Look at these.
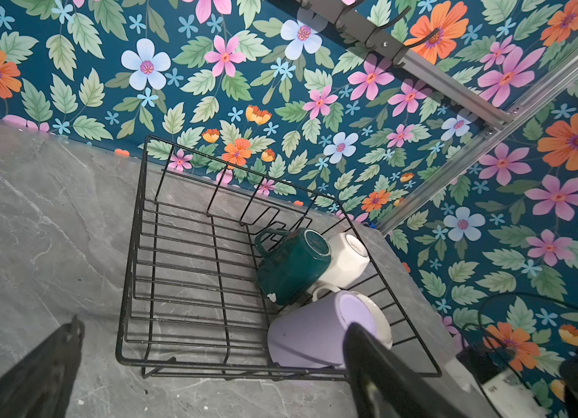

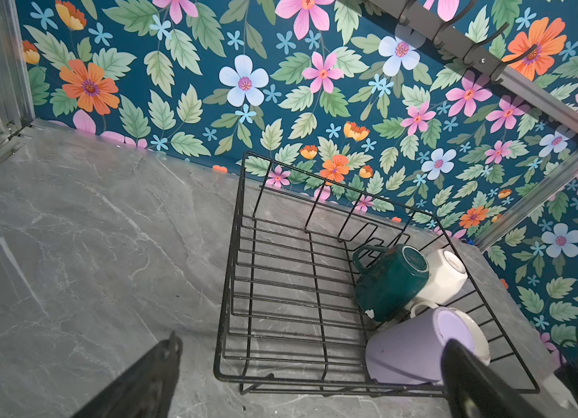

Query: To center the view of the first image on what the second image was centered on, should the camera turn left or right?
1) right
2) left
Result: 2
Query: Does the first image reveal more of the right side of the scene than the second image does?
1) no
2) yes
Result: 2
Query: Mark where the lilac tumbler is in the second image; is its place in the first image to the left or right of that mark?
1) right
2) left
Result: 2
